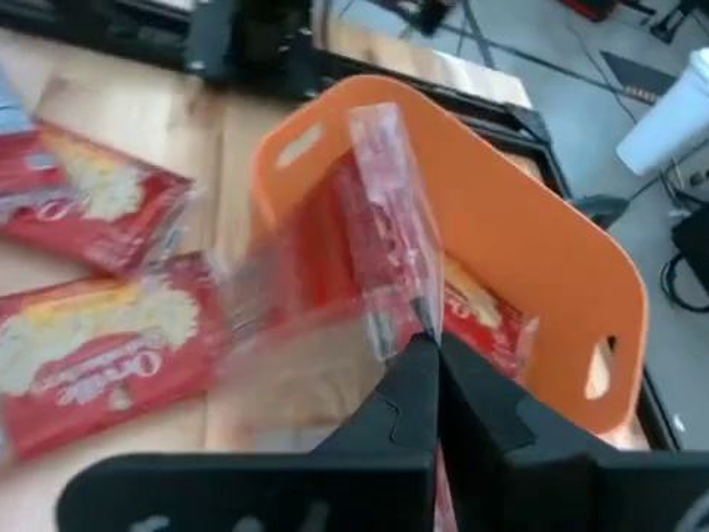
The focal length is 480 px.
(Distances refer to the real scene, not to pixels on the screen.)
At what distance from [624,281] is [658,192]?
243.3cm

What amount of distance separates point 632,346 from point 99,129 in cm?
43.8

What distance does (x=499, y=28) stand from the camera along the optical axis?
2.67m

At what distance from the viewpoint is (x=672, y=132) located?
2.15m

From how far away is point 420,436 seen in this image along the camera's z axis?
0.198 feet

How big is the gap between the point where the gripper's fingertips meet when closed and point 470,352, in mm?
16

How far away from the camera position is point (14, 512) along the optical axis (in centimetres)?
25.5

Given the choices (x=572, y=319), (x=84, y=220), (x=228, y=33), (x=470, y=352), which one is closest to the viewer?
(x=470, y=352)

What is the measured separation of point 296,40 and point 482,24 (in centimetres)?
250.3

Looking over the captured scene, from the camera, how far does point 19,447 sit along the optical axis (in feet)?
0.83

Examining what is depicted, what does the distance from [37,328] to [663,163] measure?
9.126ft

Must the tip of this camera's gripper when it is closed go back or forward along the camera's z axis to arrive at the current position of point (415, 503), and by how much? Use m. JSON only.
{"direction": "back", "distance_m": 0.073}

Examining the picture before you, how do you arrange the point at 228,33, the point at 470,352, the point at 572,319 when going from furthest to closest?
the point at 228,33 > the point at 572,319 > the point at 470,352

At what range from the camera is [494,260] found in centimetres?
41.7

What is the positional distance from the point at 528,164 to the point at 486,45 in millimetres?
2224

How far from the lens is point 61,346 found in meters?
0.29

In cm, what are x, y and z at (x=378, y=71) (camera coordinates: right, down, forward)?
(3.1, -23.3, 57.3)

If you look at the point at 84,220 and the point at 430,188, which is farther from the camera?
the point at 430,188

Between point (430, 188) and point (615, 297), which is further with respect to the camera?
point (430, 188)

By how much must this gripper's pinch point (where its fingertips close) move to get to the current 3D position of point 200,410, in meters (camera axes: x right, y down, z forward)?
(-0.117, 0.072, 0.203)

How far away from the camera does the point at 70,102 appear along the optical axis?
40.6cm

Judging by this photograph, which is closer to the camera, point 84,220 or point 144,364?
point 144,364

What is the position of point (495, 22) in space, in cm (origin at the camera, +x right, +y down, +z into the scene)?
(81.5, -139.8, 268.1)

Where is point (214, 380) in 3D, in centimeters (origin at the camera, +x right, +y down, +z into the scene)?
(-8.8, 7.3, 31.0)

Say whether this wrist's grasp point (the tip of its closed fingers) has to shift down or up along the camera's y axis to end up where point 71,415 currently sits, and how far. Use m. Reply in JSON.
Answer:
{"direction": "down", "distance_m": 0.062}

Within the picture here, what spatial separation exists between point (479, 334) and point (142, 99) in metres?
0.35

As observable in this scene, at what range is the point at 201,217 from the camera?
1.274 feet
